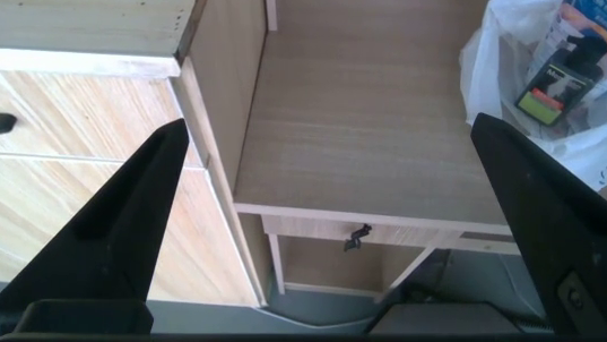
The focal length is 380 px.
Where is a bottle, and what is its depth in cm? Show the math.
Location: (569, 75)
Edge pixels: (547, 61), (583, 95)
Apparent size = √((583 − 547)² + (95 − 61)²) = 50 px
Actual size ≈ 6.0 cm
Depth = focal length × actual size / apparent size = 380 × 6.0 / 50 = 45.6 cm
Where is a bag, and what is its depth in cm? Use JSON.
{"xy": [589, 145], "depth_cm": 38.7}
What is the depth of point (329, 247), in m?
1.021
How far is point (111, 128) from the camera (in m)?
0.324
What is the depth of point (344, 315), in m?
1.027
